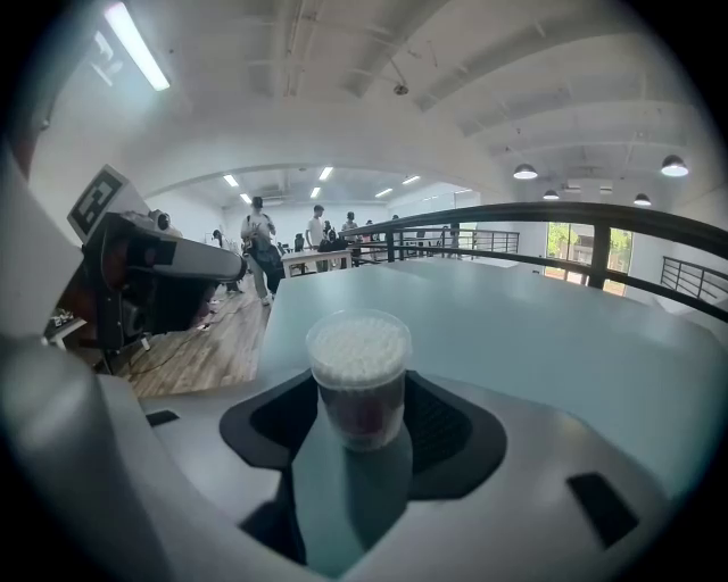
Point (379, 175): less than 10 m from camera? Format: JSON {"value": true}
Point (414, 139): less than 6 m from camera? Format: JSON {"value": true}
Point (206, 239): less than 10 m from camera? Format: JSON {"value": true}
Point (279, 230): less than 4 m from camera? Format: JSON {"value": false}
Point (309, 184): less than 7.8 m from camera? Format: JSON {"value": true}
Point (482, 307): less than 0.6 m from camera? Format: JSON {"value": true}
